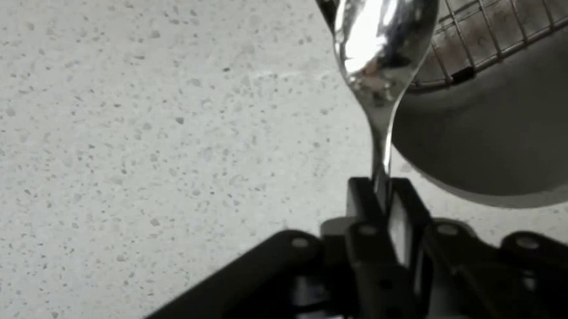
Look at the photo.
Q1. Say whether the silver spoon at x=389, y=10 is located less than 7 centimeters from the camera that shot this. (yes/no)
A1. no

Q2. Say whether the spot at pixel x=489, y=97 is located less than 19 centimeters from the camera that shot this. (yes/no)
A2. no

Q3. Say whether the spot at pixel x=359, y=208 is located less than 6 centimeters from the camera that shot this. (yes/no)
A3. no

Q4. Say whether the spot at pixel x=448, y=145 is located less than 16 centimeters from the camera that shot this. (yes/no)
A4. no

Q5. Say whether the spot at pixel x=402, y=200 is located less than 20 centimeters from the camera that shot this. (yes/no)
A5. yes

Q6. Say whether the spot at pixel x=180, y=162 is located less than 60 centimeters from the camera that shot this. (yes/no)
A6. yes

